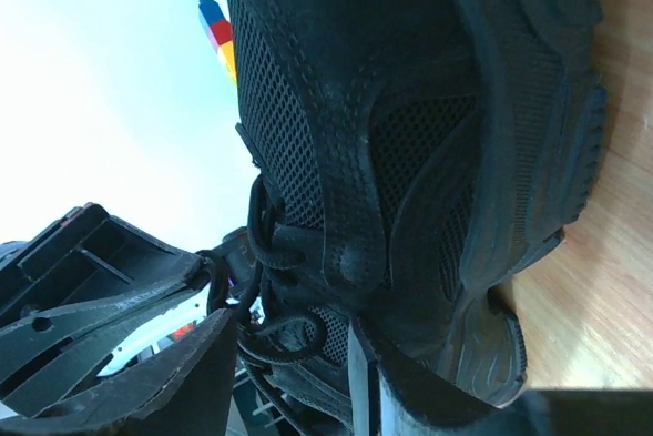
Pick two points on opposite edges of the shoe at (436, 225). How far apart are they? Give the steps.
Real span: about 8.7 cm
Opposite edges: (247, 225), (562, 225)
Apparent span = 562 - 247 = 315 px
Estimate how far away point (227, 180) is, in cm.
90.3
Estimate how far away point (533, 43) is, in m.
0.086
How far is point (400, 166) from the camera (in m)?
0.100
